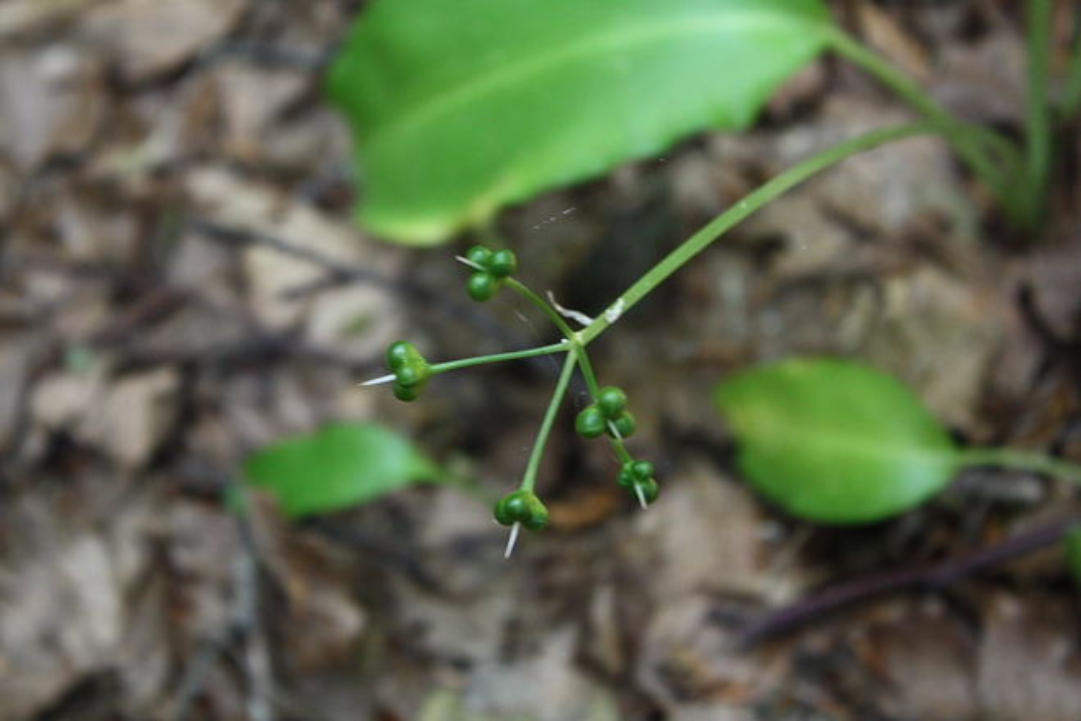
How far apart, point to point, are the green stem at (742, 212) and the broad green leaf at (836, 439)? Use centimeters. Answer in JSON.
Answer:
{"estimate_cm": 8.9}
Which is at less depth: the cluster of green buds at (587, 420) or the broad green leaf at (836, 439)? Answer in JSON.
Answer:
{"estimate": "cluster of green buds"}
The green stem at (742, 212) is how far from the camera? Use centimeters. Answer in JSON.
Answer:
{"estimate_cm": 24.4}
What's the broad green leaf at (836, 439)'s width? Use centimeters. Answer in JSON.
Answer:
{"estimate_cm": 3.7}
